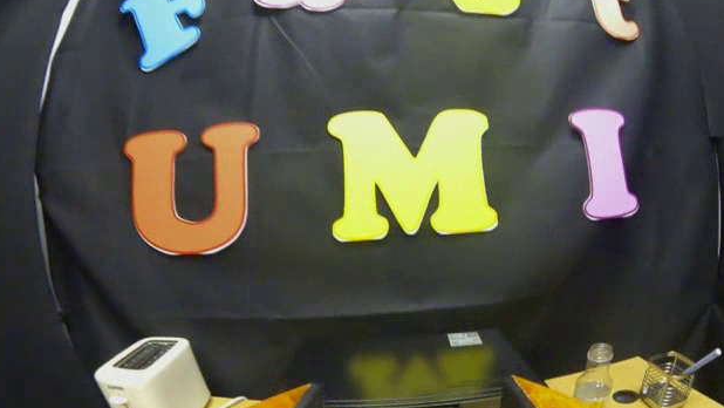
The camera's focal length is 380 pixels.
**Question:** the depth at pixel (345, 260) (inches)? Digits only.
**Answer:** 27.9

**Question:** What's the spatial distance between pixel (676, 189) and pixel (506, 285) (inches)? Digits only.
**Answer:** 21.4

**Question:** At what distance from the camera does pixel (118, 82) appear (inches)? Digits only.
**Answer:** 26.6

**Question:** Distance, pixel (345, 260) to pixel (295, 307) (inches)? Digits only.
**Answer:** 5.6

